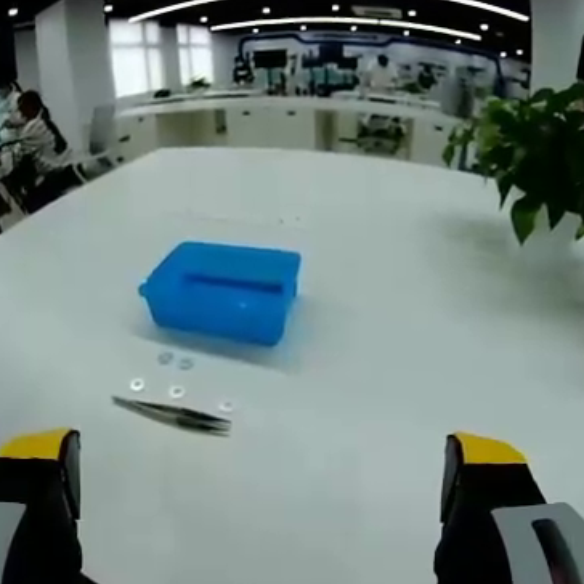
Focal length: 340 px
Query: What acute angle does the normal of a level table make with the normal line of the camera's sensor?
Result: roughly 53 degrees
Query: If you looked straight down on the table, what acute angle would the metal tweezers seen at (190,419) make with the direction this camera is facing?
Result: roughly 82 degrees
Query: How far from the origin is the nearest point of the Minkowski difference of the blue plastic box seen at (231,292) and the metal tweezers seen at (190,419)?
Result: roughly 9 centimeters
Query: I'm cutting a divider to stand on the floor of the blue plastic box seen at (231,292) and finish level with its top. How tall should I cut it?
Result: roughly 5 centimeters
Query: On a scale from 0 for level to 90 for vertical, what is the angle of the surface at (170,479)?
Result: roughly 0 degrees
